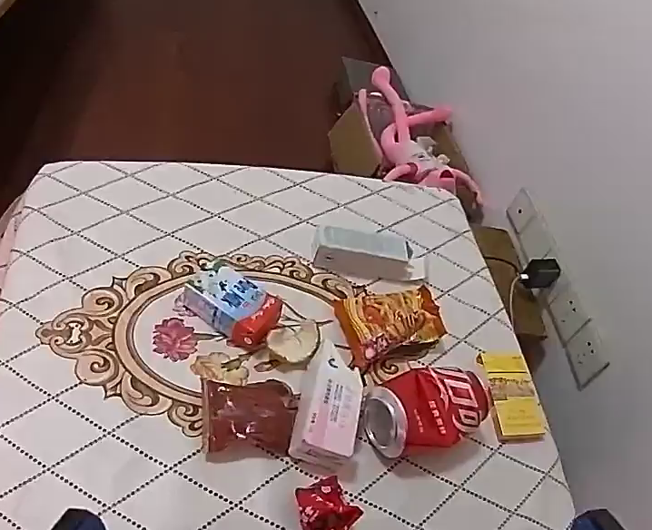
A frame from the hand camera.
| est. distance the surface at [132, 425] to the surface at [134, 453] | 0.026 m |
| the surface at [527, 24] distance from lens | 1.144 m |
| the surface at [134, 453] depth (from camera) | 0.428 m |
